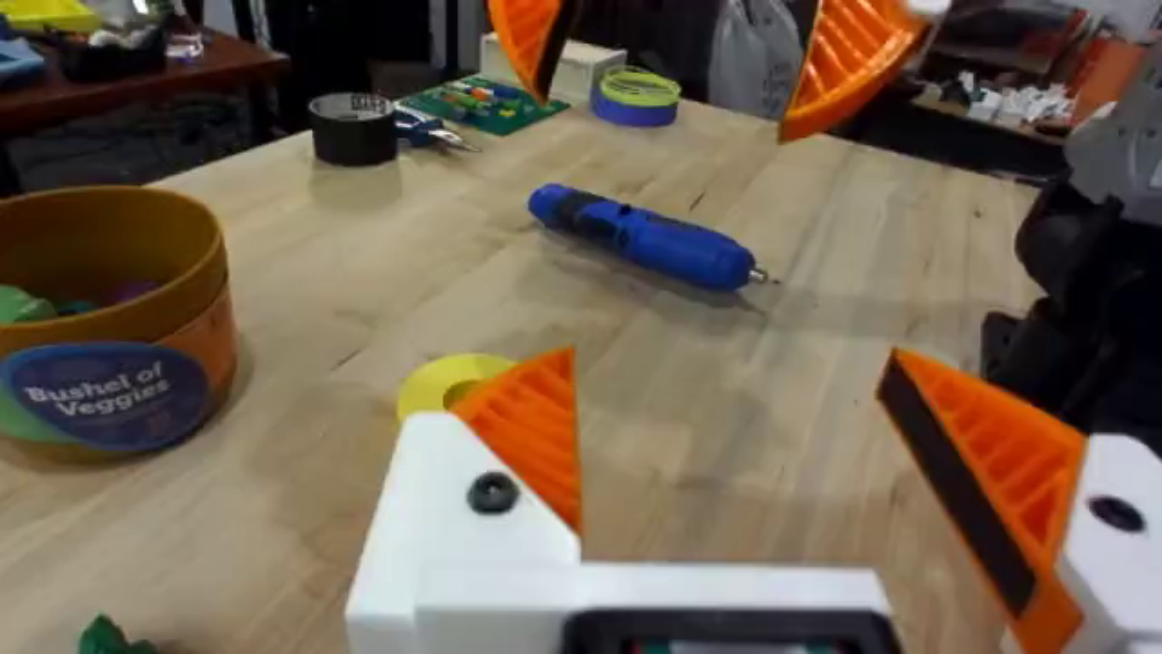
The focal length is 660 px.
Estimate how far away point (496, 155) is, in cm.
74.0
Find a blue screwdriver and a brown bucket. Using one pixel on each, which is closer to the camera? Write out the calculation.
Blue screwdriver: at (640, 238), depth ≈ 54.6 cm
Brown bucket: at (109, 317), depth ≈ 29.2 cm
Depths: 29.2 < 54.6
Answer: brown bucket
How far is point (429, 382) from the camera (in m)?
0.397
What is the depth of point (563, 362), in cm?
18.0
